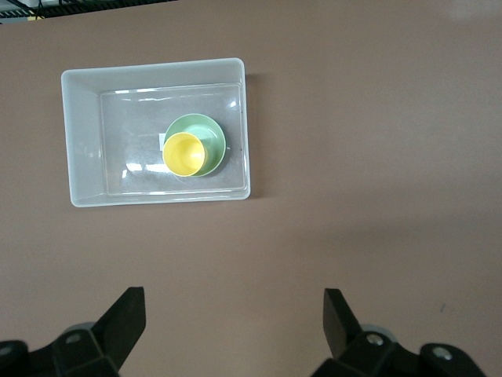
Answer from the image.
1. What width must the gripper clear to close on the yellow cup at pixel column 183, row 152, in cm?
~8 centimeters
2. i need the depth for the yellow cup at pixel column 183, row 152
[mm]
~537 millimeters
